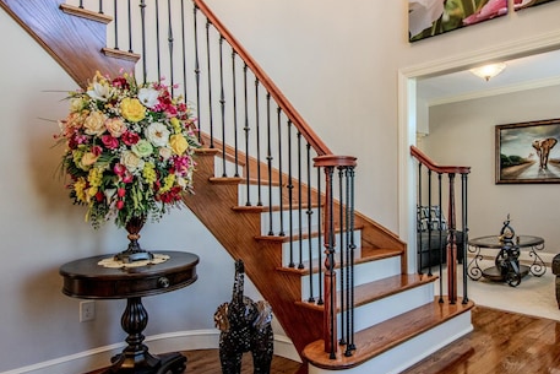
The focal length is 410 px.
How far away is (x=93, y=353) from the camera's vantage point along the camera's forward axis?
2.49 m

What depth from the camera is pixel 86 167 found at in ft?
6.40

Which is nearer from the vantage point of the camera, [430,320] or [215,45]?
[430,320]

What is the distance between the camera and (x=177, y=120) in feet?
6.89

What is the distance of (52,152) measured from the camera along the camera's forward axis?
7.80 feet

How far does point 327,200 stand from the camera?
2025 mm

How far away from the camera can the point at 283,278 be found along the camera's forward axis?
8.07ft

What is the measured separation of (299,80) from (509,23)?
1721 mm

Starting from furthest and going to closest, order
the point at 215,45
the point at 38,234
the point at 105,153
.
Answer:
the point at 215,45, the point at 38,234, the point at 105,153

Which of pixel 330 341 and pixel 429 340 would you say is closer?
pixel 330 341

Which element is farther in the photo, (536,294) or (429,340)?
(536,294)

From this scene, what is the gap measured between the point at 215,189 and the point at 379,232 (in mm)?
1399

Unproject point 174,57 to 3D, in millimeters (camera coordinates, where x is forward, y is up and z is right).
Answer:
(3590, 1115, -894)

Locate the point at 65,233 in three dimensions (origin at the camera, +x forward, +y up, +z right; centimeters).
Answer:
(241, -27, -121)

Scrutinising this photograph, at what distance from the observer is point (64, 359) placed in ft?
7.86

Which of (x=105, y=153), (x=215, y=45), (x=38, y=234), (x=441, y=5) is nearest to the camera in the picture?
(x=105, y=153)

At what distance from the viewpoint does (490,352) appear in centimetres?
251

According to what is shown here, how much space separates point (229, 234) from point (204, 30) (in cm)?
198

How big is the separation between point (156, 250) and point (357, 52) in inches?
87.5

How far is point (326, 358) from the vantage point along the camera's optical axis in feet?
6.69

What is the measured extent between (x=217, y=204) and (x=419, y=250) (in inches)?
66.9

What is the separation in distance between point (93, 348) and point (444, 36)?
3102 mm

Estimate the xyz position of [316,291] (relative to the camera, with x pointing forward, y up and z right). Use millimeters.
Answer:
(2481, -644, 232)
